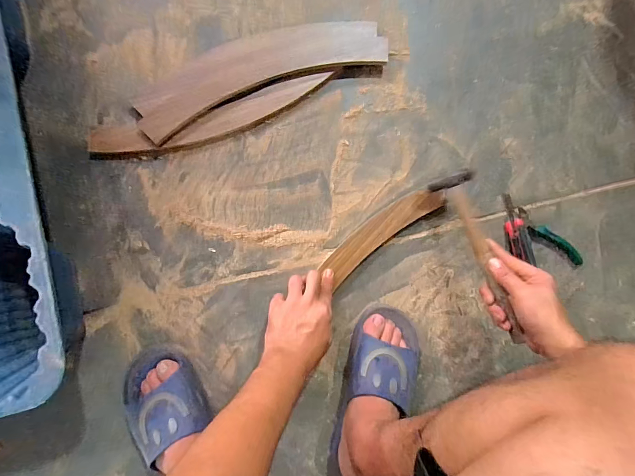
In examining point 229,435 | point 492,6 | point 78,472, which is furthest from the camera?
point 492,6

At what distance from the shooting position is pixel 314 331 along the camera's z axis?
0.464 m

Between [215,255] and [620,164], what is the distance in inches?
30.21

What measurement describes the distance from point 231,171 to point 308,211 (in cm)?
14.8

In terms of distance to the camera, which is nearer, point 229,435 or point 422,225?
point 229,435

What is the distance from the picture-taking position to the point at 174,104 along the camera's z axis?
1.866 ft

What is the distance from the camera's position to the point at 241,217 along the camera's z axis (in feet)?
1.875

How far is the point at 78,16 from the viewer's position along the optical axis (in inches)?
22.32

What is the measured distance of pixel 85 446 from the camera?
53.8 cm

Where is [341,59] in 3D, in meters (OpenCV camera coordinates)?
(0.042, -0.310, 0.579)

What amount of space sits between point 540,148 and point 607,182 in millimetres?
148

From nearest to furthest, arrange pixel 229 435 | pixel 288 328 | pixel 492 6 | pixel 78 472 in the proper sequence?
pixel 229 435 → pixel 288 328 → pixel 78 472 → pixel 492 6

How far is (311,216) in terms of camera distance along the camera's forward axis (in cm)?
58.2

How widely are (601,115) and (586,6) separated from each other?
213 mm

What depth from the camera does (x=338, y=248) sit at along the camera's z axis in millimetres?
573

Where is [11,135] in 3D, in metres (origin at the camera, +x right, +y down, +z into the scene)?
(-0.385, -0.129, 0.420)

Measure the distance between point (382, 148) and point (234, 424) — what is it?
0.480 metres

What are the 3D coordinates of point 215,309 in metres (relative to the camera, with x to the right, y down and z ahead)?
(-0.171, 0.120, 0.561)

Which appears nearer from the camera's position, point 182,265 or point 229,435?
point 229,435

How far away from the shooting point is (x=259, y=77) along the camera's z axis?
0.584 metres

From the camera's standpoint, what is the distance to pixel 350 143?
0.593m

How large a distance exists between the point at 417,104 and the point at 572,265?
0.408 metres

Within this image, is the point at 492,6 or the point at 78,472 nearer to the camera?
the point at 78,472
